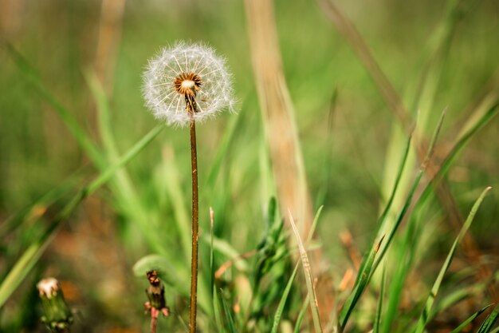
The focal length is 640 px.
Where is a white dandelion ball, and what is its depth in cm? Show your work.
Pixel: (187, 84)
Edge pixels: (143, 85), (231, 83)
Size in pixels = √((231 - 143)² + (85 - 83)²) = 88 px
True size ≈ 4.1 cm
Distance from the camera = focal length × true size / size in pixels = 640 × 4.1 / 88 = 29.8 cm
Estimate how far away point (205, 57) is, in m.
0.31
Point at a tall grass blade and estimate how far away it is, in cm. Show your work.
Pixel: (411, 192)
Edge pixels: (375, 270), (445, 113)
Size in pixels = √((445 - 375)² + (270 - 113)²) = 172 px
True size ≈ 8.4 cm
Distance from the camera = focal length × true size / size in pixels = 640 × 8.4 / 172 = 31.3 cm
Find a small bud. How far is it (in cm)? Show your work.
Pixel: (155, 296)
Edge pixels: (151, 271), (157, 317)
Size in pixels = √((157 - 151)² + (317 - 271)²) = 46 px
True size ≈ 2.3 cm
Distance from the camera = focal length × true size / size in pixels = 640 × 2.3 / 46 = 32.0 cm
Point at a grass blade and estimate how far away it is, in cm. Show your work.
Pixel: (359, 286)
Edge pixels: (340, 326), (383, 235)
Size in pixels = √((383 - 340)² + (326 - 235)²) = 101 px
True size ≈ 4.8 cm
Distance from the camera = focal length × true size / size in pixels = 640 × 4.8 / 101 = 30.4 cm
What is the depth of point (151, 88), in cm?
30.8
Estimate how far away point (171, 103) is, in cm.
30.0
